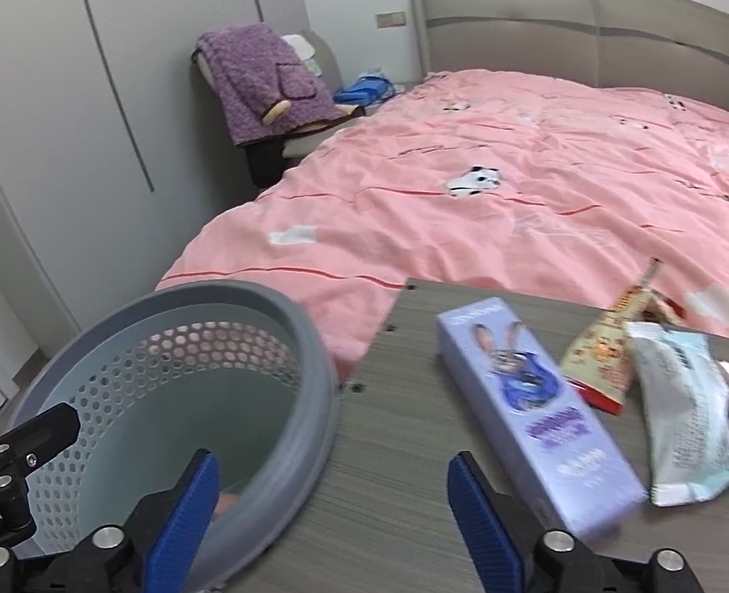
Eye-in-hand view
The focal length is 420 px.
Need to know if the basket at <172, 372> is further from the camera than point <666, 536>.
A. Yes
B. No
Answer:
A. Yes
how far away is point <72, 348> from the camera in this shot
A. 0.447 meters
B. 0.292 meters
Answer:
B. 0.292 meters
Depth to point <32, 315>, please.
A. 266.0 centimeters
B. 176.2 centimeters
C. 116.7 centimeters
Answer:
C. 116.7 centimeters
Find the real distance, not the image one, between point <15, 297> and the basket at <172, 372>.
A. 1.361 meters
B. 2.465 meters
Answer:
A. 1.361 meters
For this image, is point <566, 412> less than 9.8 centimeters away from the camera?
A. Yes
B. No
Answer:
B. No
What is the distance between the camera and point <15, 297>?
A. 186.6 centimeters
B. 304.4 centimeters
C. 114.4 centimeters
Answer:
C. 114.4 centimeters
